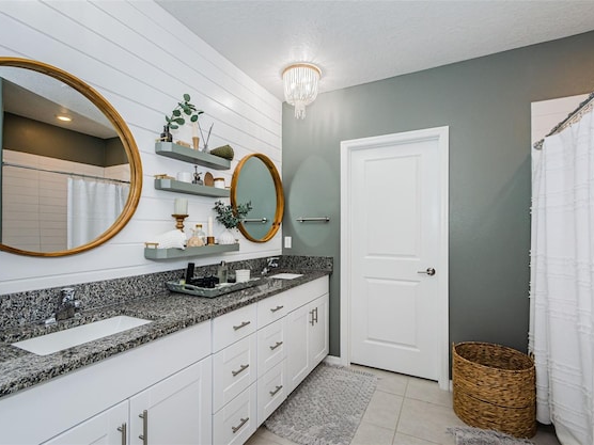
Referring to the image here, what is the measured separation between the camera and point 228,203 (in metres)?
2.58

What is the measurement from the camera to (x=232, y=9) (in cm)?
195

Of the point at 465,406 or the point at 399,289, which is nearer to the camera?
the point at 465,406

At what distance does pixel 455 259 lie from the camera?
2586 mm

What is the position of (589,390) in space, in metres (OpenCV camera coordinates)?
(1.51, 0.87, 1.62)

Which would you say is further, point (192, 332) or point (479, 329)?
point (479, 329)

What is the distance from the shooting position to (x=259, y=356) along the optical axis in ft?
6.20

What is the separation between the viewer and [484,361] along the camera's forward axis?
2369mm

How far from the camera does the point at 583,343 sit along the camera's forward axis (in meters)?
1.67

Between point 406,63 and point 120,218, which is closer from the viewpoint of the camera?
point 120,218

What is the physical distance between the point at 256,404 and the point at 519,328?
202 cm

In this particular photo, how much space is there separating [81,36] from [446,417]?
3.18 m

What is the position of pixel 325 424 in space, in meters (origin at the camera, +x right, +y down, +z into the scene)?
(0.19, 1.35, 2.06)

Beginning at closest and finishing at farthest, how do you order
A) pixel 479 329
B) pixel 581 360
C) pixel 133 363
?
pixel 133 363, pixel 581 360, pixel 479 329

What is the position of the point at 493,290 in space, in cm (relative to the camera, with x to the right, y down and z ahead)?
(154, 54, 246)

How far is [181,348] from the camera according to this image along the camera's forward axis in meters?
1.34

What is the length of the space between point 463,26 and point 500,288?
1.95m

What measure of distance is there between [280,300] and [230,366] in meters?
0.60

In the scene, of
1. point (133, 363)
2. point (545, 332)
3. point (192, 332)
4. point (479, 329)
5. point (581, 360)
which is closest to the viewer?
point (133, 363)

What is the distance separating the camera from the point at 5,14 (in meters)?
1.25

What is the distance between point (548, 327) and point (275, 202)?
2326 millimetres

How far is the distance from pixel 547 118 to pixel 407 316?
188 cm

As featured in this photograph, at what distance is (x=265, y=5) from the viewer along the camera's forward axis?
1.92 metres
